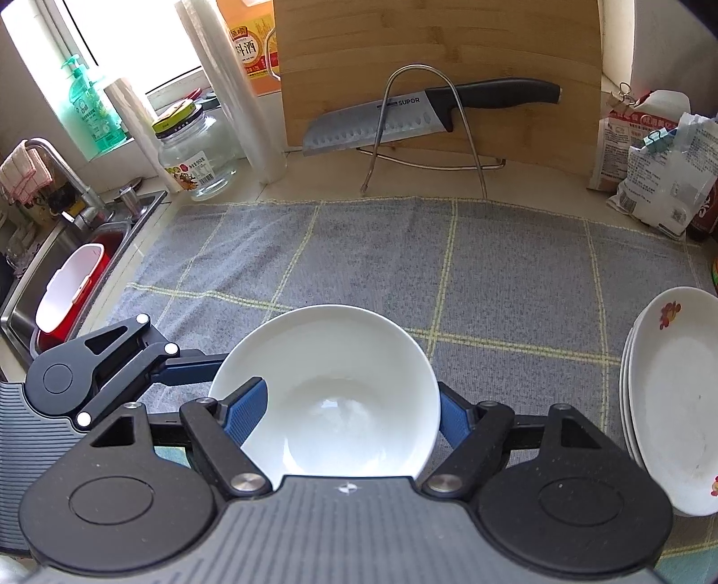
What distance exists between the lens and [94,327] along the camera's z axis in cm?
38.4

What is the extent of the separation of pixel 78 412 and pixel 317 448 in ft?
0.392

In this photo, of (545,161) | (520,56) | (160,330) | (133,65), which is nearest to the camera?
(520,56)

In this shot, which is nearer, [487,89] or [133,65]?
[487,89]

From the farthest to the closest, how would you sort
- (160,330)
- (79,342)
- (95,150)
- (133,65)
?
(95,150)
(133,65)
(160,330)
(79,342)

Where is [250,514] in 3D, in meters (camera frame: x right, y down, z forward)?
(-0.017, 0.034, 0.046)

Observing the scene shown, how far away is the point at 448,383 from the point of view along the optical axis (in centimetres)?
23.5

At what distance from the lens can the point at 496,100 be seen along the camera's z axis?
237mm

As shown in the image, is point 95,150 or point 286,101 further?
point 95,150

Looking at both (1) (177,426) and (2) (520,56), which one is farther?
(2) (520,56)

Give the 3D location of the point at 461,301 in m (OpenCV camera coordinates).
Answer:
(0.094, -0.006, 0.269)

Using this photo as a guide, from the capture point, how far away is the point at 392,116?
30.1 centimetres

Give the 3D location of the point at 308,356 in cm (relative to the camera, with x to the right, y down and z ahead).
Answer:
(-2.0, 2.3, 16.1)

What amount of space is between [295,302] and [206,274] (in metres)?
0.132

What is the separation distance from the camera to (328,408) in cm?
15.9

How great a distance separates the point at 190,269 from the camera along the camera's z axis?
379mm

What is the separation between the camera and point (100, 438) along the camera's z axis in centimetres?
6.2

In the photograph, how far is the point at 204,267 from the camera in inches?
14.74

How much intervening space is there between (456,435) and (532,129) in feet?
0.964

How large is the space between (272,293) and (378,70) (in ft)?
0.847

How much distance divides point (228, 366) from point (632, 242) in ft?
1.246

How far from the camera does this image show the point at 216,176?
1.485ft

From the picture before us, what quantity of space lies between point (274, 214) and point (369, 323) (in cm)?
28.3
